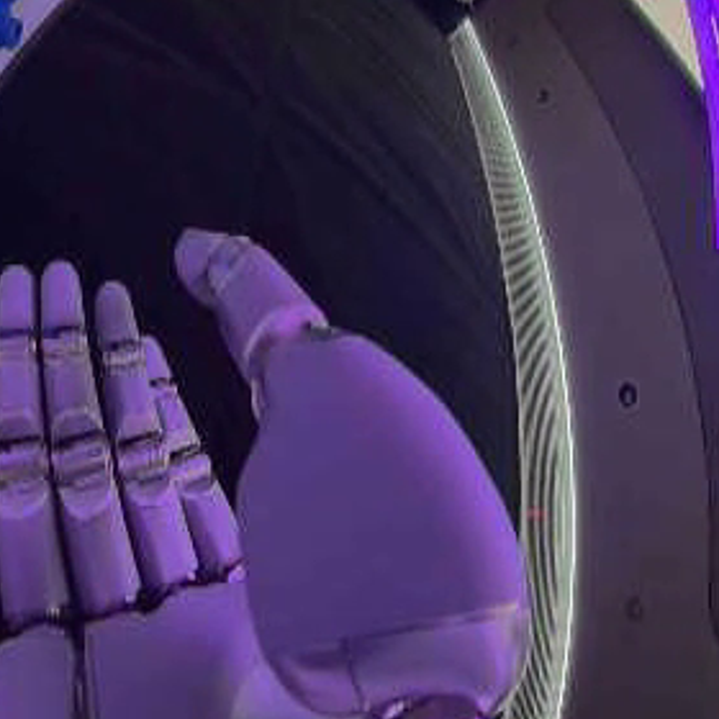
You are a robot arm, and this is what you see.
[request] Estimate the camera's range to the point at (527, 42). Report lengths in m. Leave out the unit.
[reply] 2.02
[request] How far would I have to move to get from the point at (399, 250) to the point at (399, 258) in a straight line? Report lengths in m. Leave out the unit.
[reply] 0.02
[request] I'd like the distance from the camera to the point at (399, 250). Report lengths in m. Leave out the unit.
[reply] 1.13
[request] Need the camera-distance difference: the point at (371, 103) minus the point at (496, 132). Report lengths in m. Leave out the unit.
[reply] -0.94
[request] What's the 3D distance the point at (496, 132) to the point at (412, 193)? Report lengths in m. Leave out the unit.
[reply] 1.38
